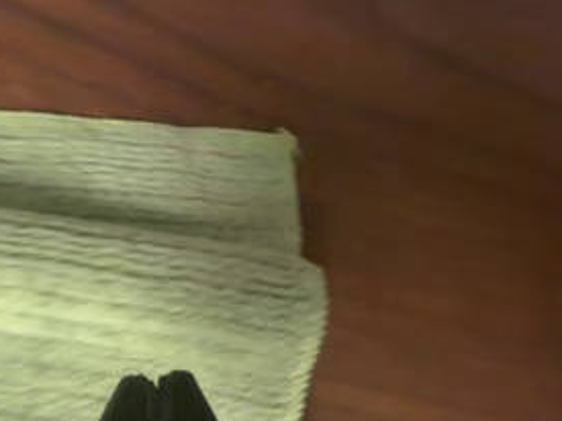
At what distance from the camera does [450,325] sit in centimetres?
21.6

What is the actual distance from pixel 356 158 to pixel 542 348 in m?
0.080

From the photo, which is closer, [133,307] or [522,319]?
[133,307]

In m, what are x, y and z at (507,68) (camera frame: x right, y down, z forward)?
(0.071, -0.046, 0.229)

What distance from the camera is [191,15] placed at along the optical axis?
0.669 ft

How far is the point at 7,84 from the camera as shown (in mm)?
187

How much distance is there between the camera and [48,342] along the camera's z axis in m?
0.183

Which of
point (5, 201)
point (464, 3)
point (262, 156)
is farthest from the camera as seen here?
point (464, 3)

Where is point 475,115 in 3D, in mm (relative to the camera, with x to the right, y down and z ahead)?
(60, -30, 225)

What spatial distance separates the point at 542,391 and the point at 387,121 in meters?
0.094

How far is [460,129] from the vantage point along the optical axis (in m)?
0.223

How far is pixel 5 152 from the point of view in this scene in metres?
0.185

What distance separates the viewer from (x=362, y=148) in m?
0.214

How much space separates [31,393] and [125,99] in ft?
0.297

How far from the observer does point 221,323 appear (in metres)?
0.195

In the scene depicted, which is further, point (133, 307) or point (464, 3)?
point (464, 3)

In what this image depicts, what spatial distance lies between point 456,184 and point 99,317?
0.386 feet

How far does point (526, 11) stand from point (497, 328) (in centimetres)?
10.3

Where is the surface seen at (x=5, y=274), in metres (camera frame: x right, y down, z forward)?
(-0.079, 0.019, 0.180)

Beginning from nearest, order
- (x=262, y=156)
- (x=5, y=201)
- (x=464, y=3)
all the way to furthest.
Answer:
(x=5, y=201), (x=262, y=156), (x=464, y=3)

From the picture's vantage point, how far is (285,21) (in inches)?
8.33

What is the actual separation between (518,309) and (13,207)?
0.513 feet

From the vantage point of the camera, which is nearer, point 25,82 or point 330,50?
point 25,82
